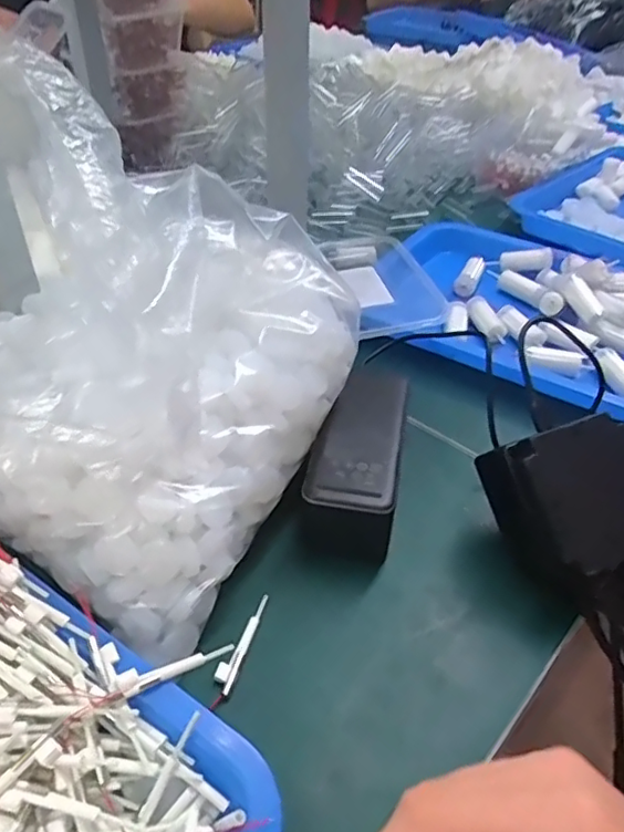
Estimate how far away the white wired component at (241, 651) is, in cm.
32.8
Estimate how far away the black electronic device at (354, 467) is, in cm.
40.2
